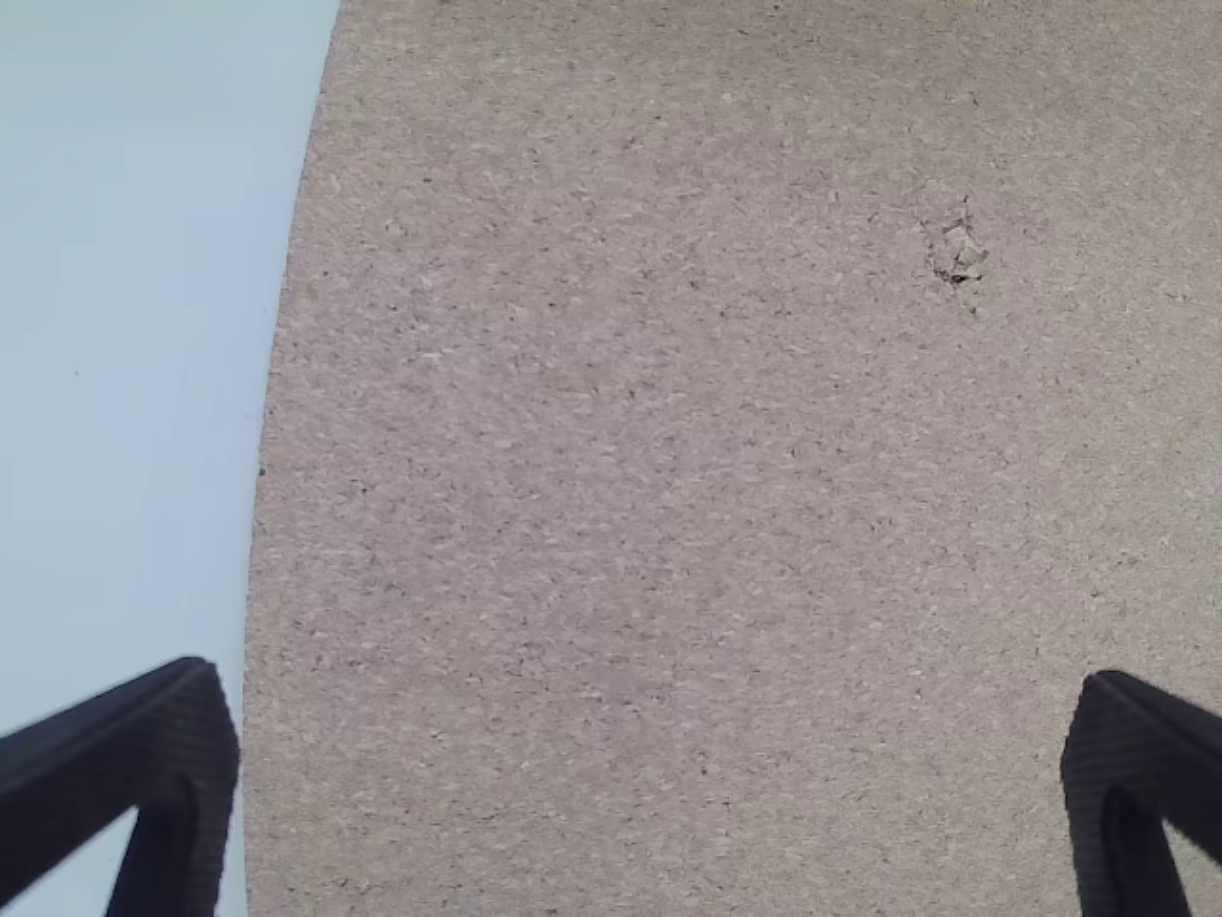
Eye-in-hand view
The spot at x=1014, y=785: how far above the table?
0.0 centimetres
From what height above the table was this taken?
17.9 centimetres
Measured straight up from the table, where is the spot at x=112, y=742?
10.6 centimetres
